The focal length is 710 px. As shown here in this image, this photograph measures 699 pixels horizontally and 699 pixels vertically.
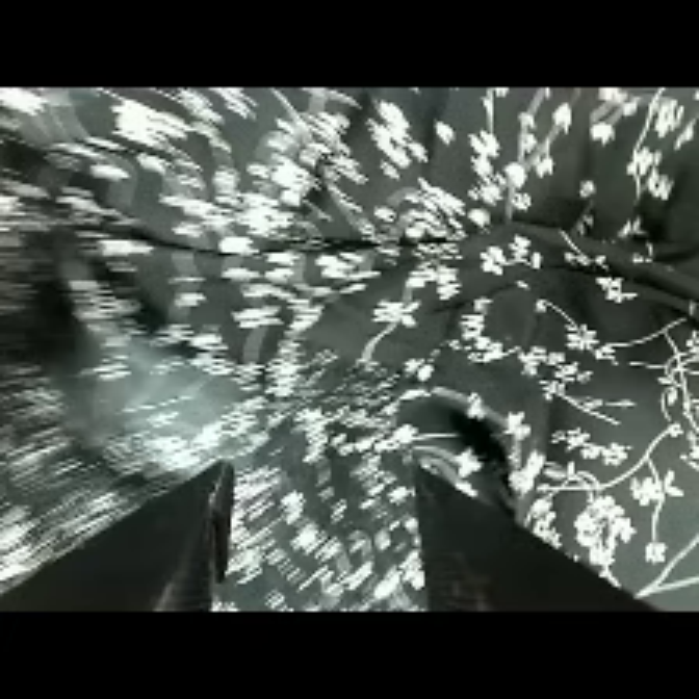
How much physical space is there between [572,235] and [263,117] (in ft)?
0.357

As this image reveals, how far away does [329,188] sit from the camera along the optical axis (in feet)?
0.804

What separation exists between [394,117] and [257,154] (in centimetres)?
4.8

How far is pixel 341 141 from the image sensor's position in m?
0.238

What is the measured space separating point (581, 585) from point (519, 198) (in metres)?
0.153

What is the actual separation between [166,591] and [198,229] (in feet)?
0.564

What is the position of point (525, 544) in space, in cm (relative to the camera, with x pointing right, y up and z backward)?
(3.9, -2.8, -12.7)

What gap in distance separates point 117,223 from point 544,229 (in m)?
0.146

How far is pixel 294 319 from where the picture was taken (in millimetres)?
264

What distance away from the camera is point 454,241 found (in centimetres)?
23.8

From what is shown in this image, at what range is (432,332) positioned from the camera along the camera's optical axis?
0.840 feet

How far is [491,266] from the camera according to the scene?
0.238 metres

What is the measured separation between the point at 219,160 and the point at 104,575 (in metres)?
0.176

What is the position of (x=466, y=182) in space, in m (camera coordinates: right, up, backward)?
(0.053, 0.067, -0.234)

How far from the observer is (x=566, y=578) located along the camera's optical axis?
0.113m

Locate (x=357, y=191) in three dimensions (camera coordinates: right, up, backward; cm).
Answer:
(1.8, 6.7, -24.4)

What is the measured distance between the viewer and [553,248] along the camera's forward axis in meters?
0.233

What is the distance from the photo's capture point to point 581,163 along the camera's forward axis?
225 millimetres
